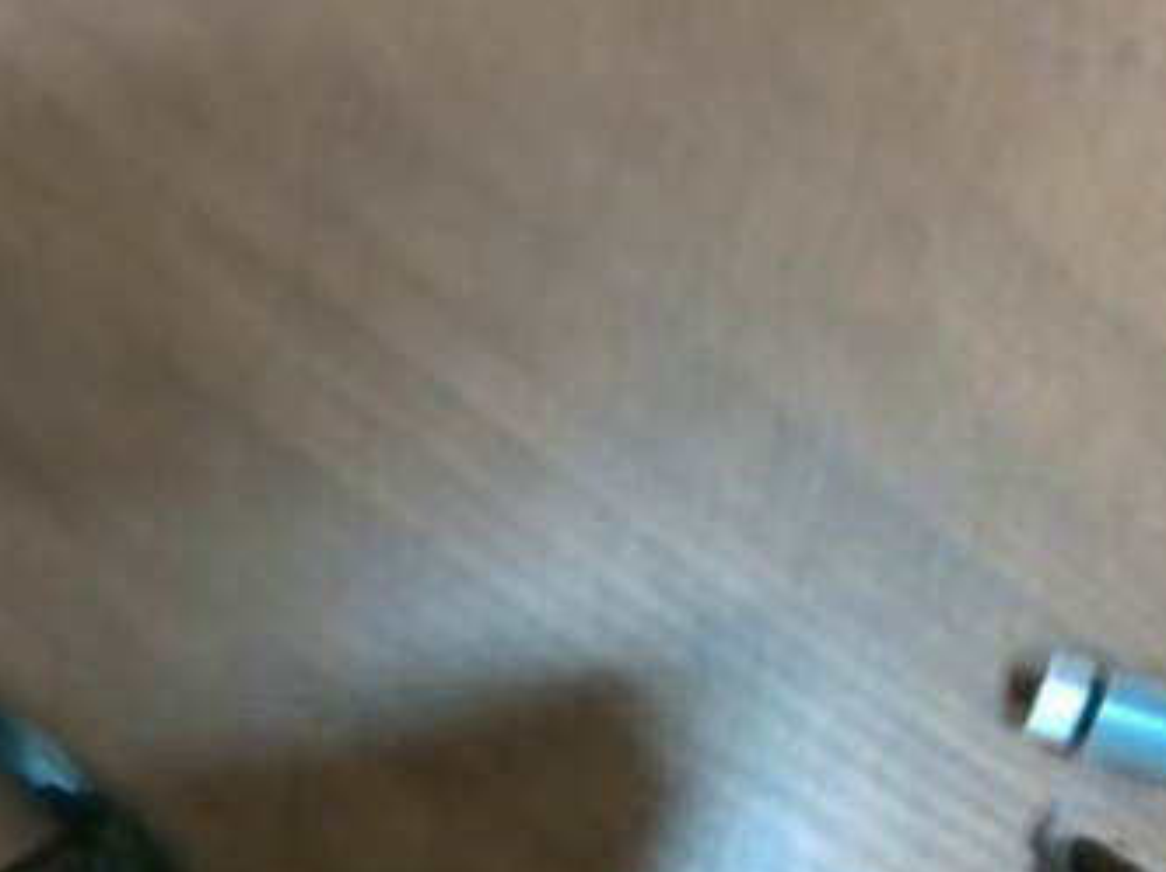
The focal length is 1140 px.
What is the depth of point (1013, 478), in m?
0.16
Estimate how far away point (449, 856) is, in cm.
12.6
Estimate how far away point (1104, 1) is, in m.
0.17
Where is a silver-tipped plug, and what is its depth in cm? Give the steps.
Position in the image: (1150, 730)
Edges: (1103, 766), (1135, 677)
Size in pixels = sqrt((1135 - 1103)^2 + (766 - 677)^2) = 95 px
Actual size: about 1.3 cm
Depth = focal length * actual size / size in pixels = 1140 * 1.3 / 95 = 15.6 cm
